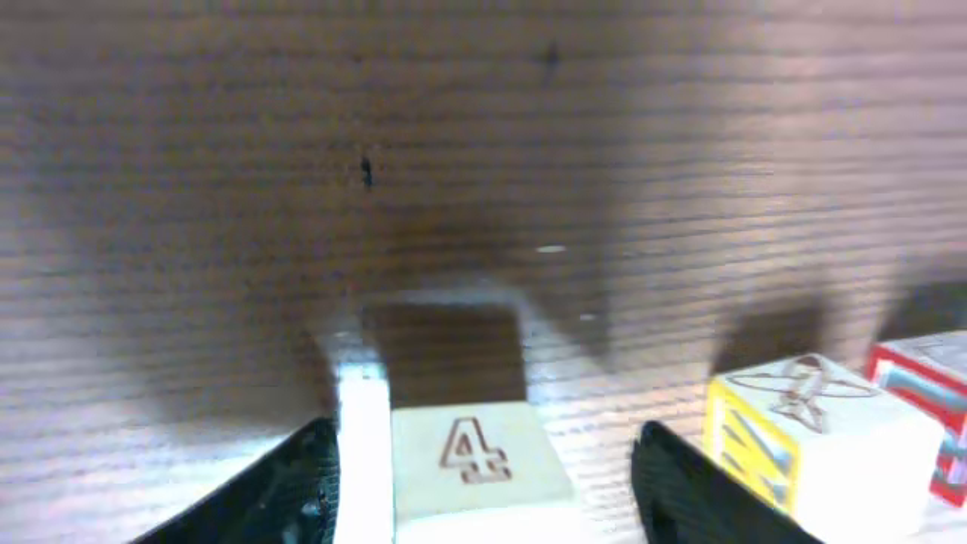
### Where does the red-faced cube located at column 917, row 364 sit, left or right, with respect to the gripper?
right

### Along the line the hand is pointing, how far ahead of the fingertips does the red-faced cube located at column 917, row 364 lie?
Approx. 24 millimeters.

